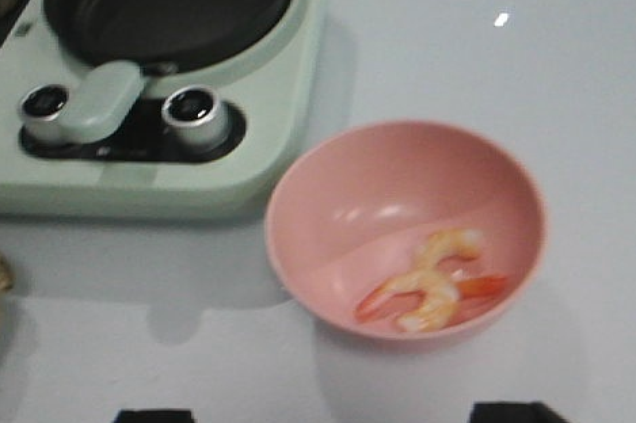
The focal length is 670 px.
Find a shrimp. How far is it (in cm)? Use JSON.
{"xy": [450, 242], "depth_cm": 35.0}
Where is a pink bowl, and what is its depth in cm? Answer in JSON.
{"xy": [354, 206], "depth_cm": 36.6}
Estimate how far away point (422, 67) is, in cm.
45.7
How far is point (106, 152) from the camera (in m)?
0.367
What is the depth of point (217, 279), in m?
0.385
